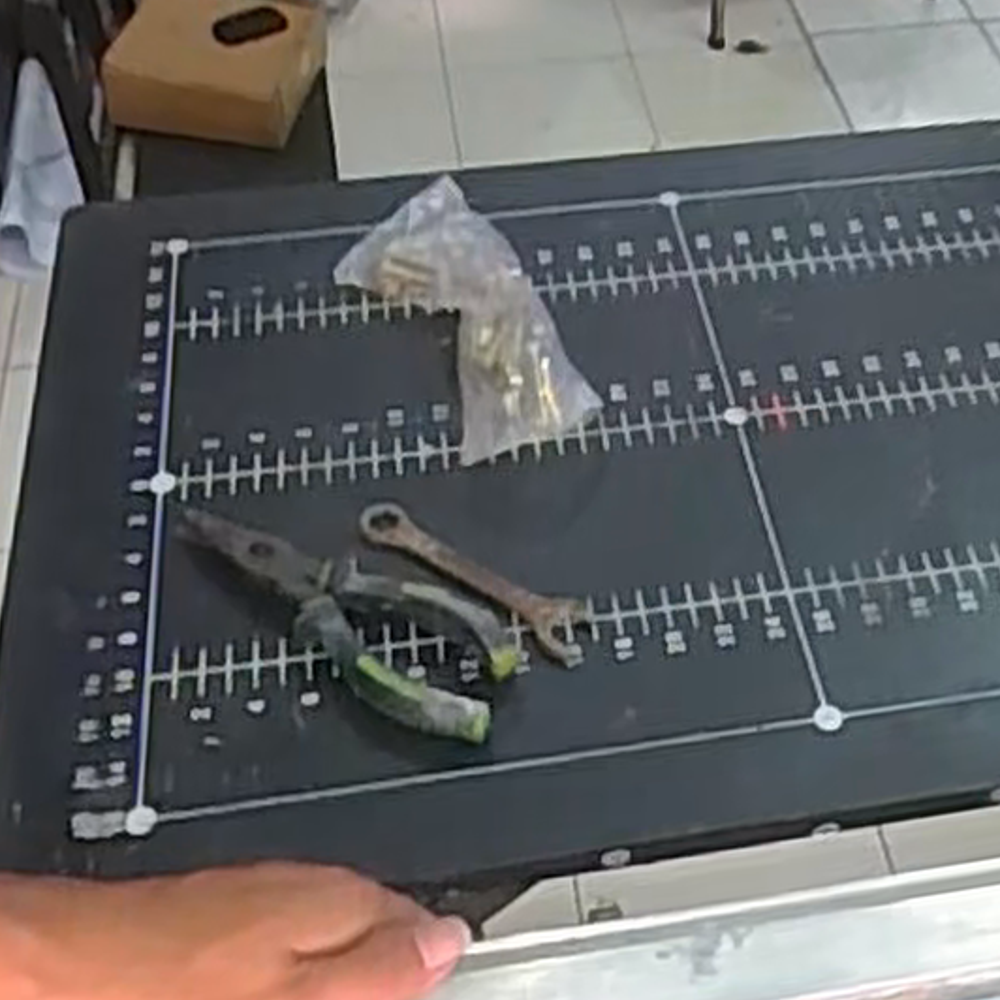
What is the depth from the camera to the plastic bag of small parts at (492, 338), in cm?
67.5
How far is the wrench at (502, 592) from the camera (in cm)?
58.1
